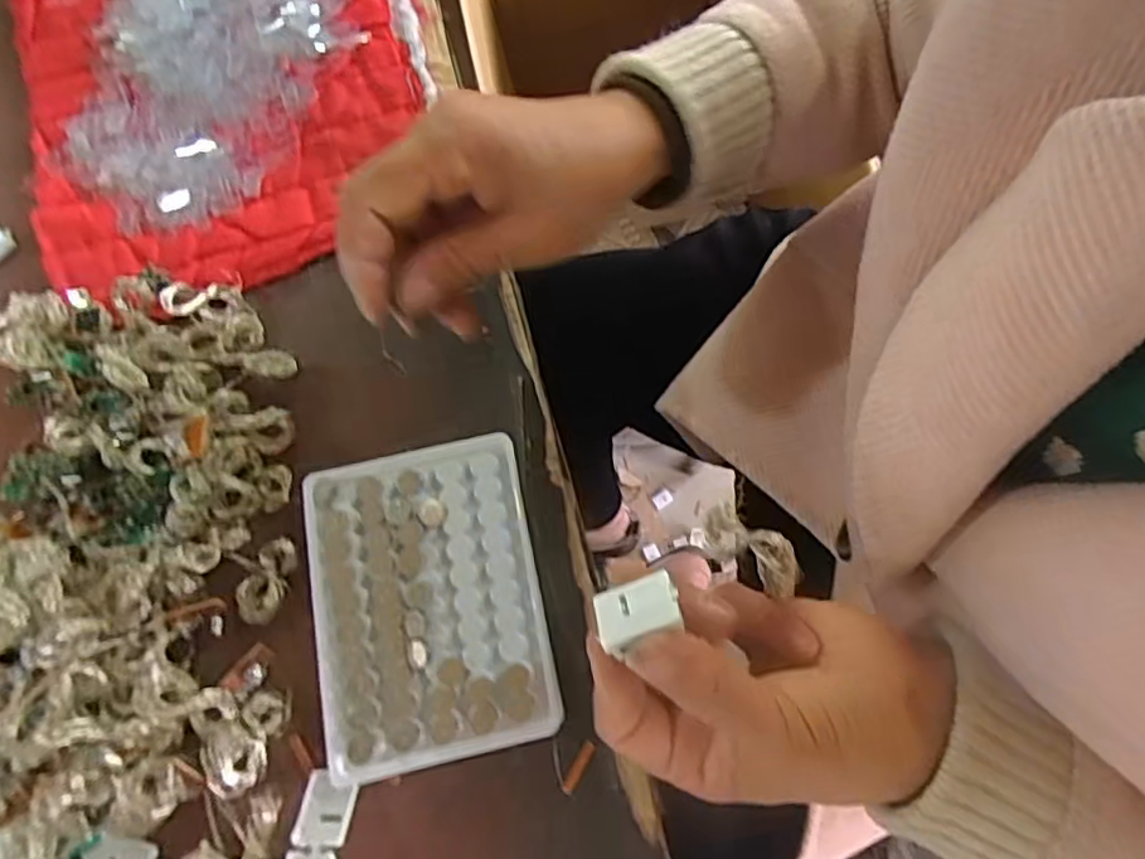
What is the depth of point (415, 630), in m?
0.305
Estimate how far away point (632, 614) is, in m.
0.229
